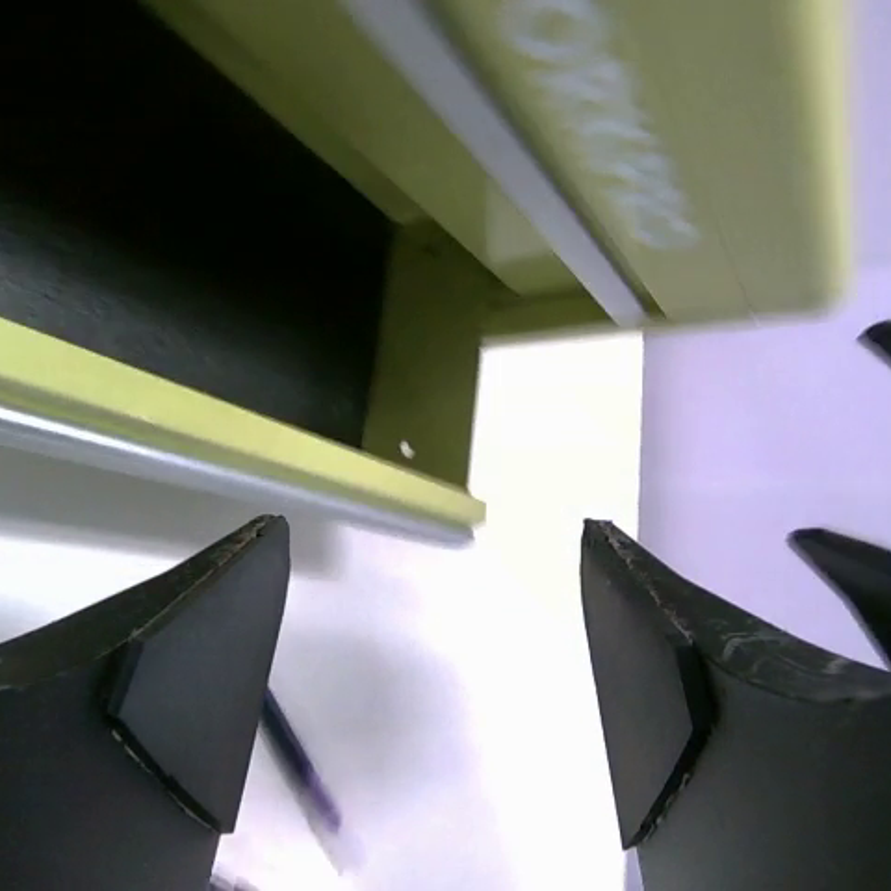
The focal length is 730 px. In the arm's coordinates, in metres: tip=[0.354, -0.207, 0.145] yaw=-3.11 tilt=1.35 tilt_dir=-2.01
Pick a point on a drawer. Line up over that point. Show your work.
Drawer: at (130, 283)
Spot straight below the gripper: (36, 544)
Offset right in the picture ≈ 0.010 m
Offset up in the picture ≈ 0.079 m
Picture right, in the arm's axes = (cos(yaw), sin(yaw)) = (cos(-3.11), sin(-3.11)) = (-1.000, -0.032)
Picture up, in the arm's axes = (-sin(yaw), cos(yaw)) = (0.032, -1.000)
Move = offset right · picture right + offset up · picture up = 0.010 · (-1.000, -0.032) + 0.079 · (0.032, -1.000) = (-0.007, -0.079) m
New position = tip + move = (0.354, -0.207) + (-0.007, -0.079) = (0.347, -0.286) m
Length of the move = √((-0.007)² + (-0.079)²) = 0.079 m
Lined up before moving (within 0.02 m)? 0.079 ≥ 0.02, so no
